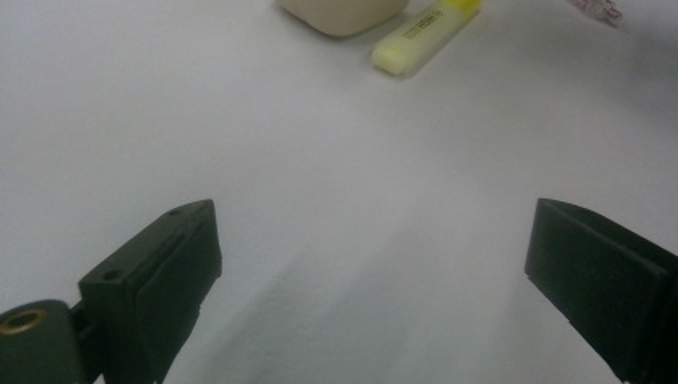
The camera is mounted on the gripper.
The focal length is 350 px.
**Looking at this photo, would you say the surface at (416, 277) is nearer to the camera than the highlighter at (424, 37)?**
Yes.

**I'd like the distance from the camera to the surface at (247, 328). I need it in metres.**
Looks like 0.123 m.

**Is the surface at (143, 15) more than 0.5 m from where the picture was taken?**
No.

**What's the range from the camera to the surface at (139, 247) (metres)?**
Its depth is about 0.070 m.

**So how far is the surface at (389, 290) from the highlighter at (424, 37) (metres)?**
It comes to 0.158 m.

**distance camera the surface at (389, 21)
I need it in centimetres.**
Approximately 24.4 cm.

